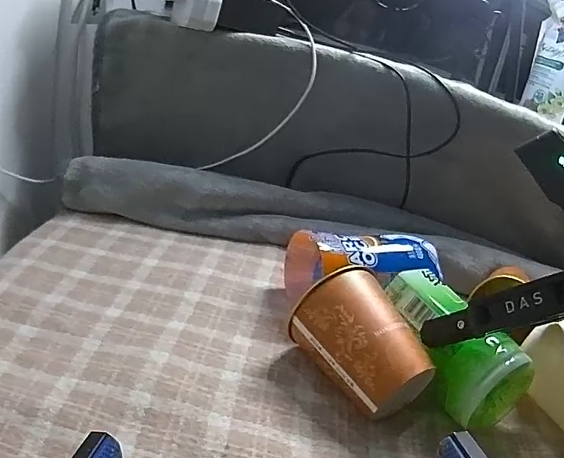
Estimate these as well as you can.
**Give me the direct distance from the spot at pixel <336, 226> to the spot at pixel <422, 151>. In cm, please. Number only.**
11.9

**how far away is the spot at pixel <154, 340> from the camera in this shot
In cm, please. Number only.**
29.3

**Tell me how far into the scene the spot at pixel <428, 43> sits, measured from the camera. In cm, please. Number only.**
114.9

**I need the actual distance from the spot at pixel <373, 62> to the spot at pixel <428, 43>, not the on-screen one. In cm, please. Number only.**
86.8

**How long would a straight line from the spot at pixel <113, 59> to the spot at pixel <154, 340> be in cm? Number only.**
30.9

